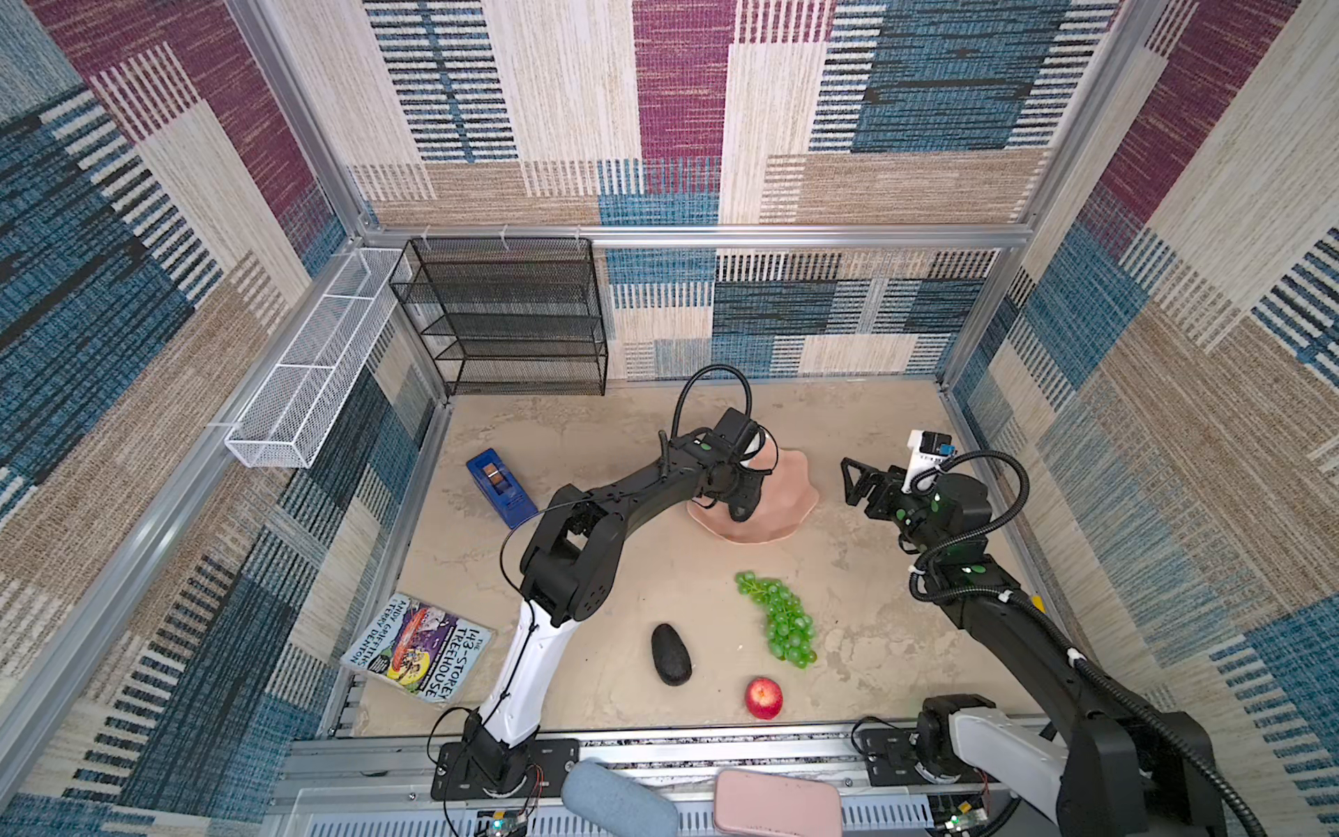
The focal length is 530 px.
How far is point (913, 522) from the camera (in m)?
0.72
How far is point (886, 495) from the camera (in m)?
0.74
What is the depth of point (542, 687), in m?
0.65
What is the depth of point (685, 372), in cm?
125.3
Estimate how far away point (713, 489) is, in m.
0.83
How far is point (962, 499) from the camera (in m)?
0.63
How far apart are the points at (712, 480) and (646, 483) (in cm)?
12.5
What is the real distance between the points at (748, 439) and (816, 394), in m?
0.47
